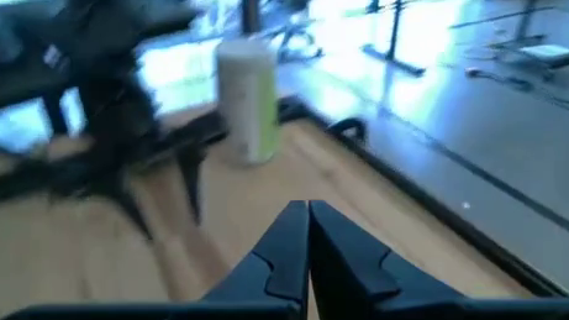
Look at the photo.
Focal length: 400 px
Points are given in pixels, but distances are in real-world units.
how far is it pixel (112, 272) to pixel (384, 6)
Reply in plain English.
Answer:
Somewhere around 15.3 ft.
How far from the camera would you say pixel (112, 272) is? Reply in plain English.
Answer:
Close to 1.8 ft.
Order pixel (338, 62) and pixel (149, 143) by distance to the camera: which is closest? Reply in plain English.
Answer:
The closer one is pixel (149, 143).
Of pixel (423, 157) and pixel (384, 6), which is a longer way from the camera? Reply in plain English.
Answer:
Pixel (384, 6) is the farther one.
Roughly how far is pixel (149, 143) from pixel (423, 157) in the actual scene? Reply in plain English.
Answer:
Approximately 7.0 ft.
